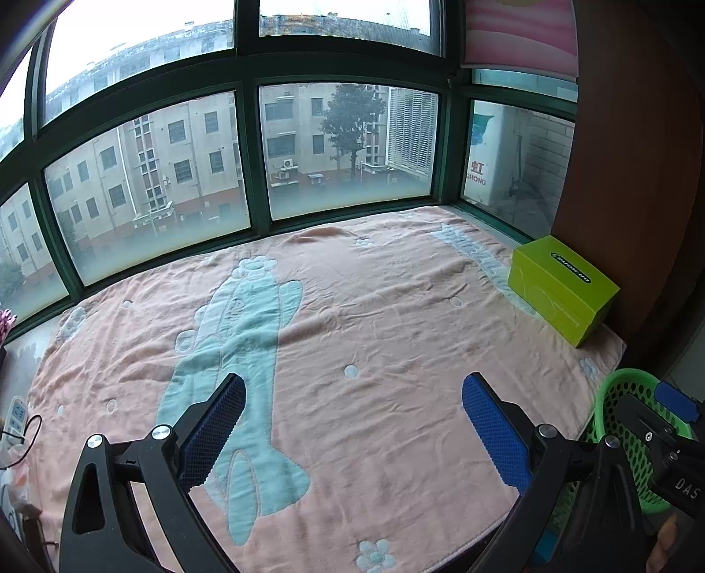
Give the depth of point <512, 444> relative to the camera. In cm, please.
about 6.6 centimeters

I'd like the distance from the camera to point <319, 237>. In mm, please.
about 655 millimeters

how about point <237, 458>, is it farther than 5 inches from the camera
yes

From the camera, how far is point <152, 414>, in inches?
about 10.9 inches

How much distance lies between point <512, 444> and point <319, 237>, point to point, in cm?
about 63.5 centimeters

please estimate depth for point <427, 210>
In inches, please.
about 31.7 inches

